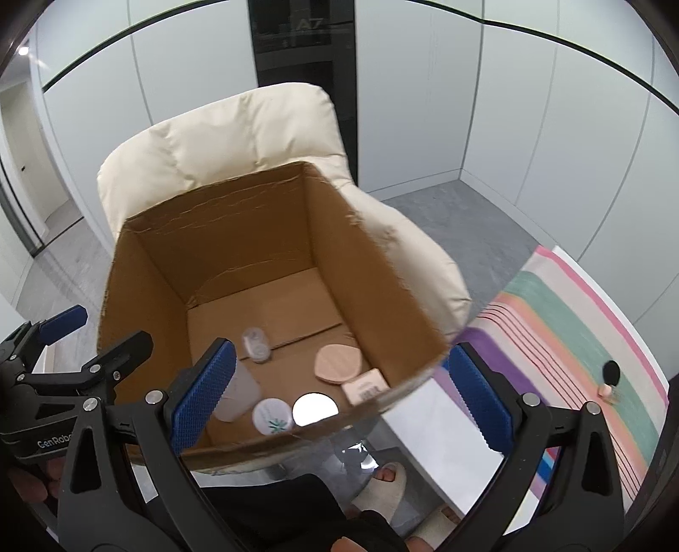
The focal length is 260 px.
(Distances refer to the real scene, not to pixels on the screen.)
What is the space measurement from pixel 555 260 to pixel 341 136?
88.0cm

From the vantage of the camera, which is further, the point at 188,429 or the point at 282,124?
the point at 282,124

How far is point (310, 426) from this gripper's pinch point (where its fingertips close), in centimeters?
6.4

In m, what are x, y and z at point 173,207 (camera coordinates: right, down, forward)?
(-0.224, -0.081, 0.294)

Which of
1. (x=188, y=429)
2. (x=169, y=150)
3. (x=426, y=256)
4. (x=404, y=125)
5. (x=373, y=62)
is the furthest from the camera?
(x=404, y=125)

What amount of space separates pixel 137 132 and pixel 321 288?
795 millimetres

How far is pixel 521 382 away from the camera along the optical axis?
28.2 centimetres

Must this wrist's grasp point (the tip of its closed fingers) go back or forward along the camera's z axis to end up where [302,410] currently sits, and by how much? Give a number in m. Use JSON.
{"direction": "forward", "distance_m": 0.140}

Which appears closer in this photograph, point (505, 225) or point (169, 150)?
point (169, 150)

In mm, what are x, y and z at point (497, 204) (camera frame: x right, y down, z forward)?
(906, -365, 1282)

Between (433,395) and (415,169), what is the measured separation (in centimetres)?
123.4

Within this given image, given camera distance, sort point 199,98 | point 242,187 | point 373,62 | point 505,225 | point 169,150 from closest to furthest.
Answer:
point 242,187 < point 169,150 < point 199,98 < point 373,62 < point 505,225

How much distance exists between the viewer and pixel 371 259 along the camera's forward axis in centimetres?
23.8

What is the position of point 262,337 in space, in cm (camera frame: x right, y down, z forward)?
(-11.7, 10.6, 37.5)

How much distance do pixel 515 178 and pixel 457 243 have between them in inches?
20.78

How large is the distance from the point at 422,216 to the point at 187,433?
51.45 inches

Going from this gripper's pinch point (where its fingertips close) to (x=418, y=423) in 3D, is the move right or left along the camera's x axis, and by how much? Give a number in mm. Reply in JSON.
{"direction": "right", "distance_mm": 94}

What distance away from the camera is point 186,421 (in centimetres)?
6.2

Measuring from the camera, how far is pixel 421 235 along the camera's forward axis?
37.7cm

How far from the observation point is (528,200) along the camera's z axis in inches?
42.14

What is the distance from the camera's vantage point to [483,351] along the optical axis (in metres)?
0.322

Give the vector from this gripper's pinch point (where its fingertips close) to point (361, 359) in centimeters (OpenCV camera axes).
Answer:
(3.0, 9.6, 23.1)

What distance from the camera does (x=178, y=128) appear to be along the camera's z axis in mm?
383

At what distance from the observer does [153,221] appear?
28.8 cm

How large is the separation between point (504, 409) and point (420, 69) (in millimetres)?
1239

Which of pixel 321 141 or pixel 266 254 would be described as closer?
pixel 266 254

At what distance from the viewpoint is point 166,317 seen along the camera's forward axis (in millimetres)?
324
